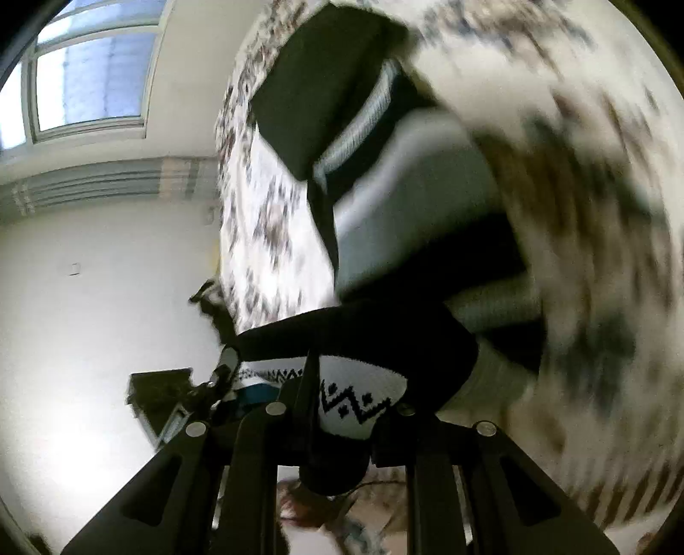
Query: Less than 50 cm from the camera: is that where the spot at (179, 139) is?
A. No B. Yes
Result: A
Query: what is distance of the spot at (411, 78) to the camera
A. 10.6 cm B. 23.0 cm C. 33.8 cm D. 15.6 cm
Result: D
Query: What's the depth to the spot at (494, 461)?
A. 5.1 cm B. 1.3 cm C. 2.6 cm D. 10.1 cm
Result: A
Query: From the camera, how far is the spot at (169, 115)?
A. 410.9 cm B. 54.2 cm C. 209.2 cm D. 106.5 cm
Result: D
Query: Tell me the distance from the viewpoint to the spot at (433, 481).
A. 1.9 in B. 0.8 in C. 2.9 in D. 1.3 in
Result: A
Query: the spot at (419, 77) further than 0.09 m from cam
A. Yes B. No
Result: A
